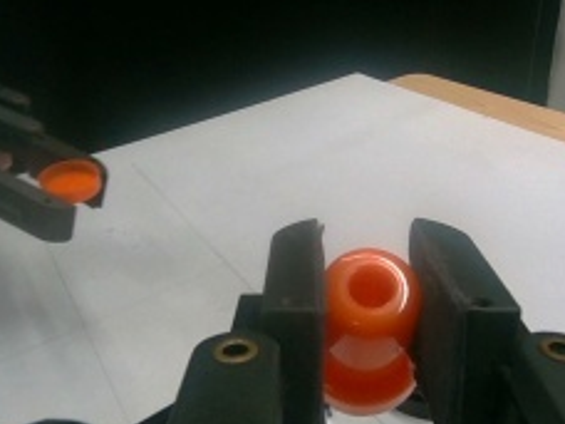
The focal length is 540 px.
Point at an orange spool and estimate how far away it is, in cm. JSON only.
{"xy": [372, 281], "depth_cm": 9.5}
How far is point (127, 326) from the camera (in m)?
0.306
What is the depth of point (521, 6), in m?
1.393
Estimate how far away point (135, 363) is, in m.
0.281
